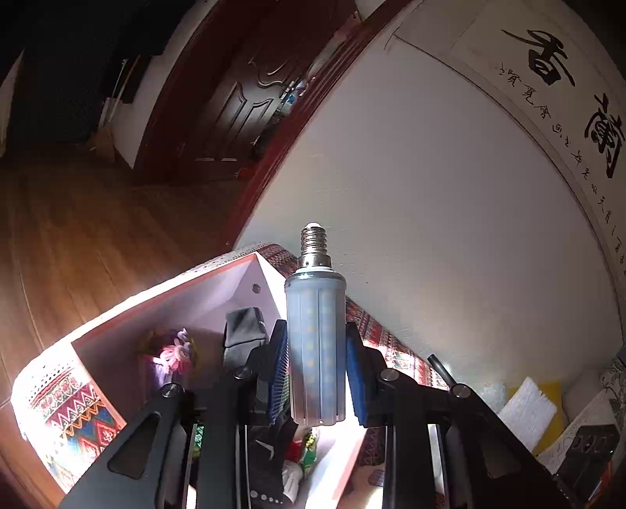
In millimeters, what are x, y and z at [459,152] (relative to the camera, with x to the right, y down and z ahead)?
(471, -358, 614)

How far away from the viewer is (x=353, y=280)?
82.1 cm

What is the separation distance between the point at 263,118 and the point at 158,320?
1.923m

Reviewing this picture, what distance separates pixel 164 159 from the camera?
119.7cm

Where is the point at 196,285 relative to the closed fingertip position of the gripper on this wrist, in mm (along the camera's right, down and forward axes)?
(-163, -4, 180)

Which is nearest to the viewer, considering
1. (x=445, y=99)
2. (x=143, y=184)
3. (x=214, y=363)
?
(x=214, y=363)

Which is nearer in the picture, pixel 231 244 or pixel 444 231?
pixel 444 231

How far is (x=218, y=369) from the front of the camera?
30.5 centimetres

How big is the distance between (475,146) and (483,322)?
2.033 ft

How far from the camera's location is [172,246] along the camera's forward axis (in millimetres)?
1062

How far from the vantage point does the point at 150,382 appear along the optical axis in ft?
0.668

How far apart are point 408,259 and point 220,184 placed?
1.644 m

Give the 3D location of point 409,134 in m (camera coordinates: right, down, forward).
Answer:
(0.314, -0.418, 0.658)

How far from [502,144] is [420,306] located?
2.127 ft

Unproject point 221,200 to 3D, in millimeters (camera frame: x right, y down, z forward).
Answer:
(-672, -463, 1653)

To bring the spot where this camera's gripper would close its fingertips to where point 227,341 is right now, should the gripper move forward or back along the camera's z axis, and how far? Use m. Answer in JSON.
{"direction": "forward", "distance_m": 0.175}

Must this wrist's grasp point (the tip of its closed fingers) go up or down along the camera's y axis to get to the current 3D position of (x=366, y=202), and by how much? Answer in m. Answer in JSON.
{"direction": "up", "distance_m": 0.228}

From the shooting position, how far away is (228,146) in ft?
5.312

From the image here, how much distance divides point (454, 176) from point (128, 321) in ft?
2.836

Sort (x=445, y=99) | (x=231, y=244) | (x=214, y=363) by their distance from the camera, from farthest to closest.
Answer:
(x=231, y=244) → (x=445, y=99) → (x=214, y=363)

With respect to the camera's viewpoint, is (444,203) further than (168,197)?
No

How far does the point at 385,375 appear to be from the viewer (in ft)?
0.245

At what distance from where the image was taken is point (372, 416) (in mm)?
62

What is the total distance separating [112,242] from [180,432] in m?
1.159

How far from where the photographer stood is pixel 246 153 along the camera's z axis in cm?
189.4

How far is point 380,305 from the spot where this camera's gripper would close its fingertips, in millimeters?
736

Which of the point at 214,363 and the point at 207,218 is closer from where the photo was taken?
the point at 214,363
